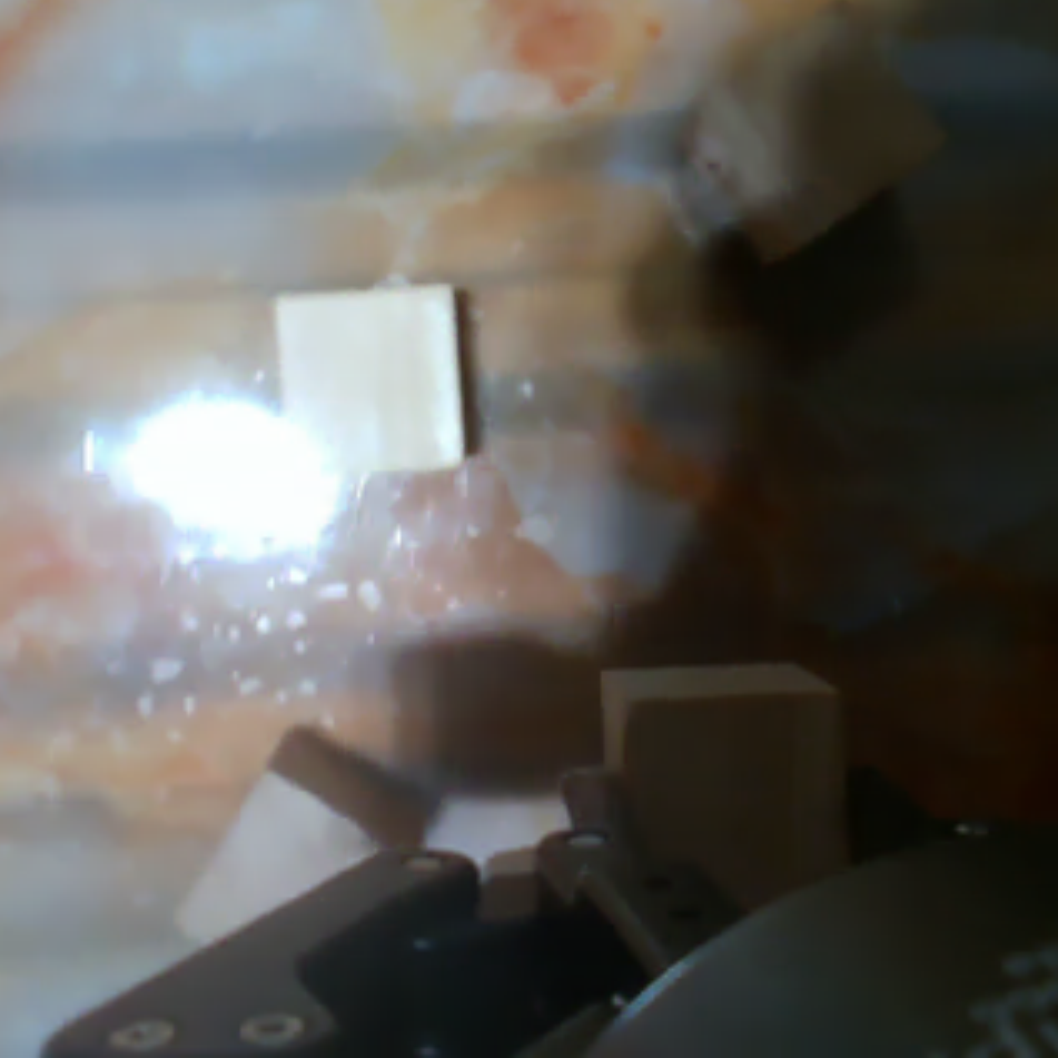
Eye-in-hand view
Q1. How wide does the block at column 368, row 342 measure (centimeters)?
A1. 3 cm

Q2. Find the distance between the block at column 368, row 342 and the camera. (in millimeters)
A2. 244 mm

